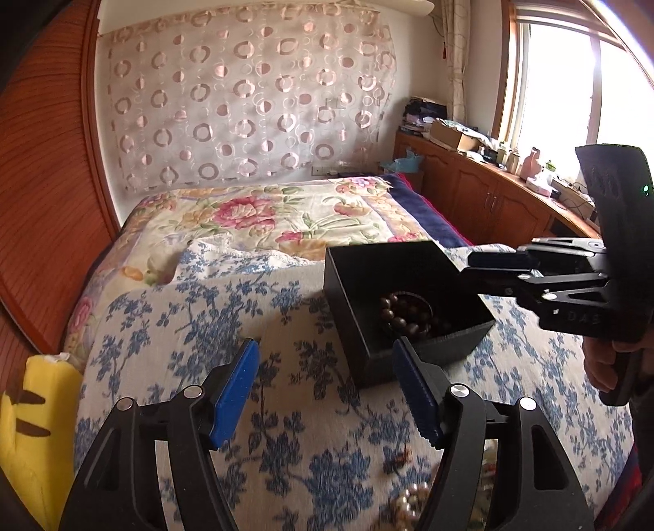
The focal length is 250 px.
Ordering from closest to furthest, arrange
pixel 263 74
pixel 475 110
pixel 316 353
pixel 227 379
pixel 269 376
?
pixel 227 379, pixel 269 376, pixel 316 353, pixel 263 74, pixel 475 110

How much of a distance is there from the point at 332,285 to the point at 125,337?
0.238 m

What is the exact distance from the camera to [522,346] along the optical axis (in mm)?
226

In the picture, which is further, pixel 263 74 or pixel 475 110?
pixel 475 110

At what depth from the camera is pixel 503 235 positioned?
1.184m

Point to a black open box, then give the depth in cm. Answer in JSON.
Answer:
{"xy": [347, 315], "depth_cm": 19.8}

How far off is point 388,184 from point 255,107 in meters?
1.147

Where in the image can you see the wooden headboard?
(45, 204)

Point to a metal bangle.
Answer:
(414,295)

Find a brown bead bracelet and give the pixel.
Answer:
(404, 317)

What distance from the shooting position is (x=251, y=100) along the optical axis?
4.706 ft

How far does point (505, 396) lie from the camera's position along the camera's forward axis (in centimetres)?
18.2

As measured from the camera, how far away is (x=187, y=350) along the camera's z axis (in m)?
0.210

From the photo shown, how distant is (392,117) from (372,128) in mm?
231

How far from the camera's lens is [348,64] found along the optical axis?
1.400 meters

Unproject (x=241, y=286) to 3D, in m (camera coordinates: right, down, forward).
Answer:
(-0.098, 0.010, 0.278)

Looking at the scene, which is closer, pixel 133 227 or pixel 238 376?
pixel 238 376

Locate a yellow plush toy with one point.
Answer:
(28,429)

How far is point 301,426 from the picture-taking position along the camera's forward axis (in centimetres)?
16.9

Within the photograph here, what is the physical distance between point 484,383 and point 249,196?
1.183m

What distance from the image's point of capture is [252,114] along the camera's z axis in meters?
1.512

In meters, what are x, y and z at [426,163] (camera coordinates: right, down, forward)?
(0.766, -0.875, 1.680)
